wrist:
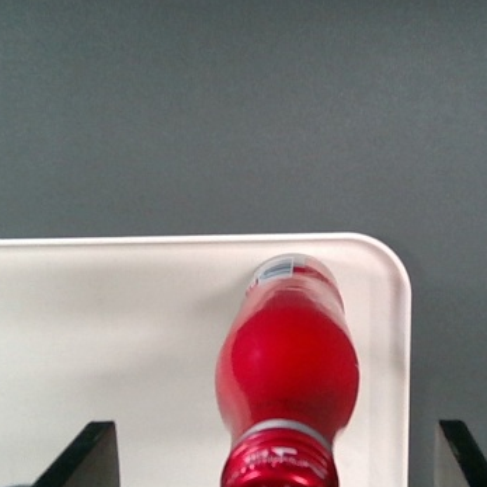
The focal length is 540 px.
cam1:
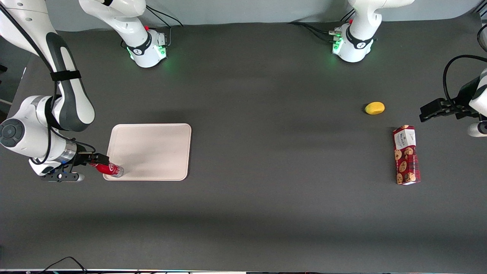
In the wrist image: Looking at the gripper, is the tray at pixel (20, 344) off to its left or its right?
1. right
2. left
2.
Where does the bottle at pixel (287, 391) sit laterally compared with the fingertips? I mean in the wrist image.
Right 0.2 in.
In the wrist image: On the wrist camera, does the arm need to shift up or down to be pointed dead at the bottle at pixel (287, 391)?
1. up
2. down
1.
